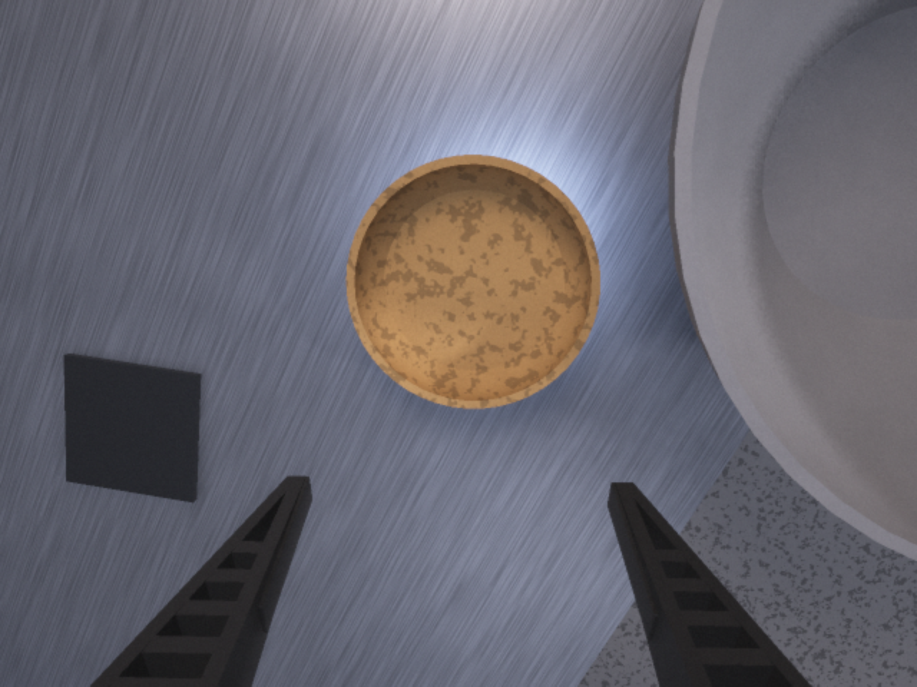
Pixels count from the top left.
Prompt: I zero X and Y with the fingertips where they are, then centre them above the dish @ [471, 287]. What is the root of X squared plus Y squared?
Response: 4.3 cm

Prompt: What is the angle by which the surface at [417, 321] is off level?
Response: 0°

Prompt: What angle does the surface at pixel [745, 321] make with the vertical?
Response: 33°

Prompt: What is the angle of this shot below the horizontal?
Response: 77°

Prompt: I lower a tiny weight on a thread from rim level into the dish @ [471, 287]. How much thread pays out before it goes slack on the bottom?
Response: 1.1 cm

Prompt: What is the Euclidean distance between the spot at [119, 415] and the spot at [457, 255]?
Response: 12.6 cm

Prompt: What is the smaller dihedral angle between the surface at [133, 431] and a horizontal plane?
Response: 0°

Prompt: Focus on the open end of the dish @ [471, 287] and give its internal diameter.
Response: 6.6 cm

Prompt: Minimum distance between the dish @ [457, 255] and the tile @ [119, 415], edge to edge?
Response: 6.0 cm

